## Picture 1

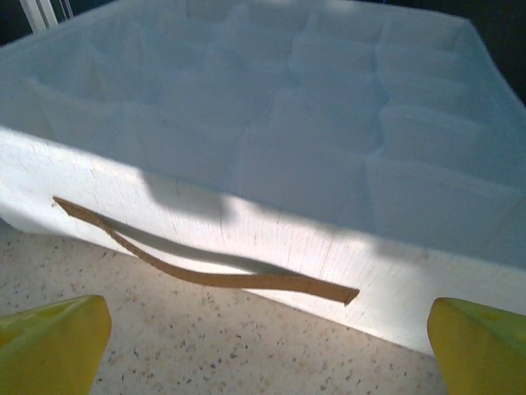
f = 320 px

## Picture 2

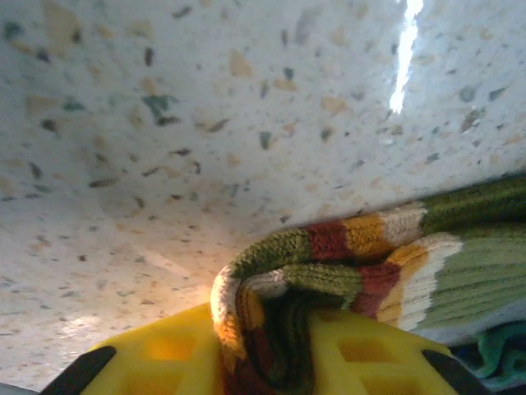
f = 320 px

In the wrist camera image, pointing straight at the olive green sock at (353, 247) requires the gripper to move up.
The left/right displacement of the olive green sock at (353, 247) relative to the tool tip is 2 cm right.
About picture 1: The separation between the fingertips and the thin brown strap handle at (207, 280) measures 9 cm.
